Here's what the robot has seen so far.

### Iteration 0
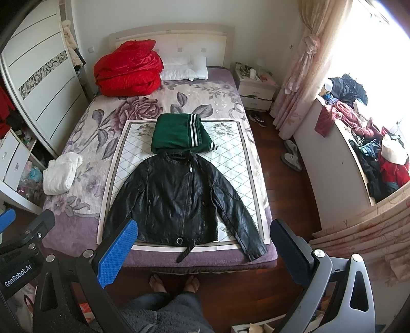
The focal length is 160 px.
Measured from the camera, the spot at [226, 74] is 1.495 meters away.
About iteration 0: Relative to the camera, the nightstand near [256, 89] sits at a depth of 1.603 meters.
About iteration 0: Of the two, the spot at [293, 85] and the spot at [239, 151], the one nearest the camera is the spot at [239, 151].

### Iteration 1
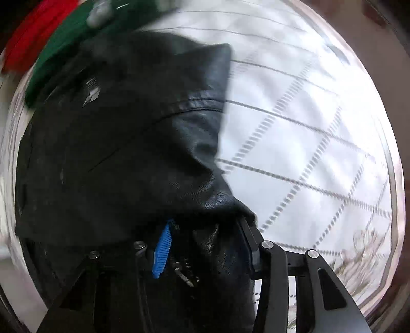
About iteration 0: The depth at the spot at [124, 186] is 0.773 meters.
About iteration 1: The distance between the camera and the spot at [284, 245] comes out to 0.146 meters.
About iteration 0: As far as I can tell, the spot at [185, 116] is 0.954 meters from the camera.
